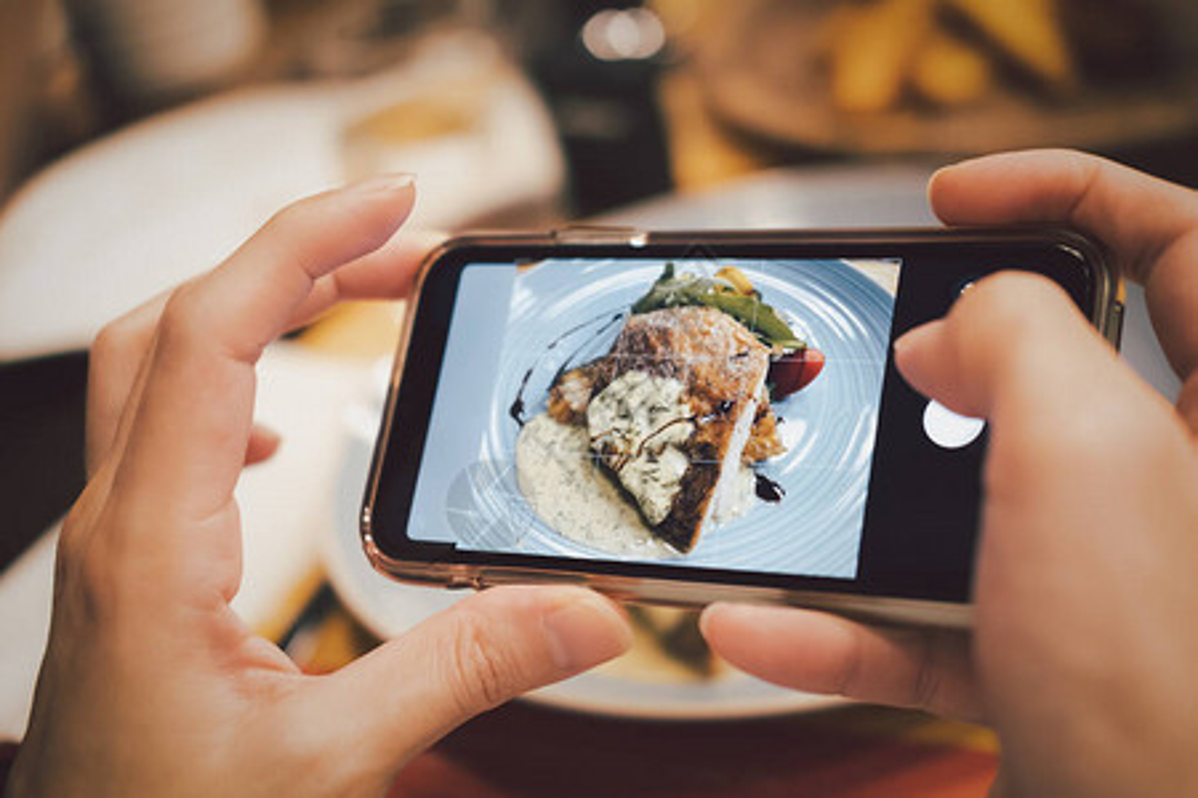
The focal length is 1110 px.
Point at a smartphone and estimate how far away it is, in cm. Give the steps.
Position in the image: (696, 416)
Opposite edges: (376, 448), (1116, 341)
Apparent size = √((1116 − 376)² + (448 − 341)²) = 748 px
Real size ≈ 14.2 cm
Distance from the camera = focal length × real size ÷ apparent size = 1110 × 14.2 ÷ 748 = 21.1 cm
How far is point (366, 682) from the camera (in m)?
0.188
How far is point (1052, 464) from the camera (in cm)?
15.4
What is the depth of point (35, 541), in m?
0.278
